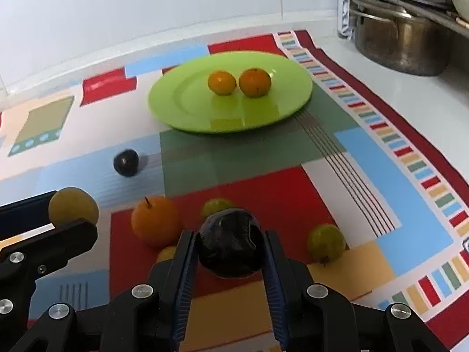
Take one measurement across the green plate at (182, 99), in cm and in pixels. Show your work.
True size ≈ 21.7 cm
Edges: (148, 101), (312, 83)
Apparent size = √((312 - 148)² + (101 - 83)²) = 165 px
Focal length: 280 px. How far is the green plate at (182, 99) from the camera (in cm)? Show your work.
Depth = focal length × true size / apparent size = 280 × 21.7 / 165 = 36.8 cm
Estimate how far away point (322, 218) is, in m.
0.221
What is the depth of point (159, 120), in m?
0.357
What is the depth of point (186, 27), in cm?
47.8
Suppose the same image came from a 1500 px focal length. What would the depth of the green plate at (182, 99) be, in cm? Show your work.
Depth = focal length × true size / apparent size = 1500 × 21.7 / 165 = 197.3 cm
